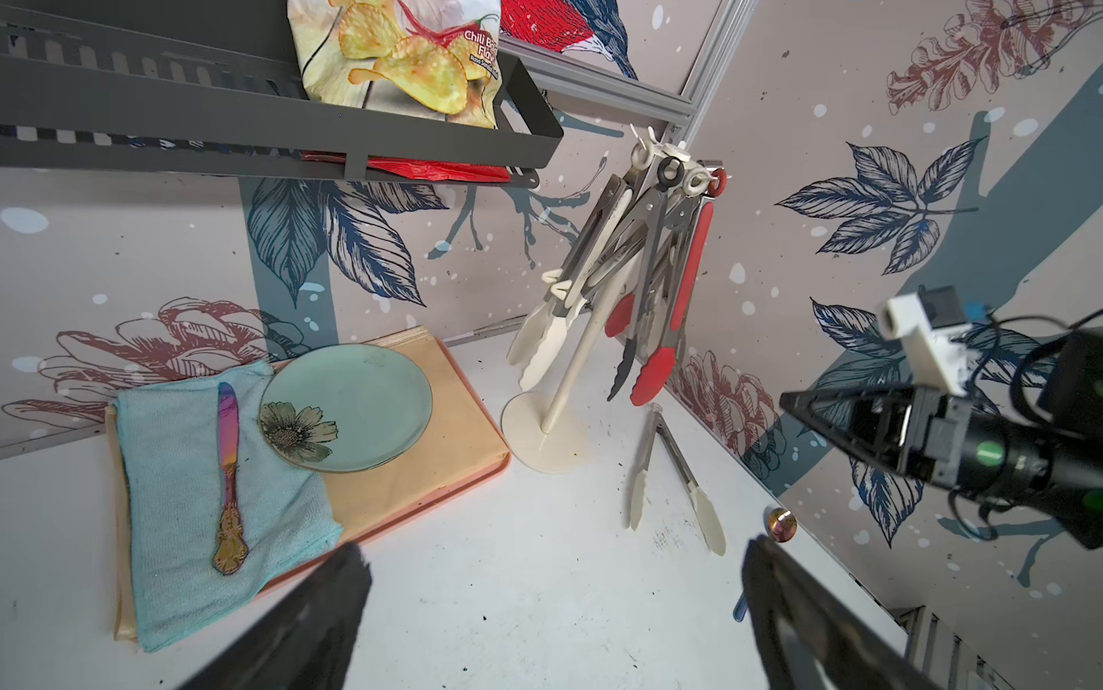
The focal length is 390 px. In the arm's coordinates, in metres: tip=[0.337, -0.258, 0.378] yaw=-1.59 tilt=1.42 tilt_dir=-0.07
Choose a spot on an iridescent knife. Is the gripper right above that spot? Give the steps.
Iridescent knife: at (231, 552)
Spot straight below the gripper: below the image
Gap right in the image ≈ -0.200 m
Gap up in the image ≈ 0.134 m
Image right, in the arm's axes = (cos(yaw), sin(yaw)) = (cos(-1.59), sin(-1.59)) = (-0.019, -1.000)
Image up, in the arm's axes = (-sin(yaw), cos(yaw)) = (1.000, -0.019)
Move = gap right × image right + gap up × image up = -0.200 × (-0.019, -1.000) + 0.134 × (1.000, -0.019) = (0.138, 0.197) m
Goal = tip + move = (0.337, -0.258) + (0.138, 0.197) = (0.475, -0.061) m
Length of the move = √(0.138² + 0.197²) = 0.241 m
Lined up (within 0.02 m)? 0.241 ≥ 0.02, so no
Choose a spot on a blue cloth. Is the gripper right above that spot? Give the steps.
Blue cloth: at (185, 595)
Spot straight below the gripper: below the image
Gap right in the image ≈ -0.212 m
Gap up in the image ≈ 0.096 m
Image right, in the arm's axes = (cos(yaw), sin(yaw)) = (cos(-1.59), sin(-1.59)) = (-0.019, -1.000)
Image up, in the arm's axes = (-sin(yaw), cos(yaw)) = (1.000, -0.019)
Move = gap right × image right + gap up × image up = -0.212 × (-0.019, -1.000) + 0.096 × (1.000, -0.019) = (0.100, 0.210) m
Goal = tip + move = (0.337, -0.258) + (0.100, 0.210) = (0.437, -0.048) m
Length of the move = √(0.100² + 0.210²) = 0.233 m
Lined up (within 0.02 m)? 0.233 ≥ 0.02, so no
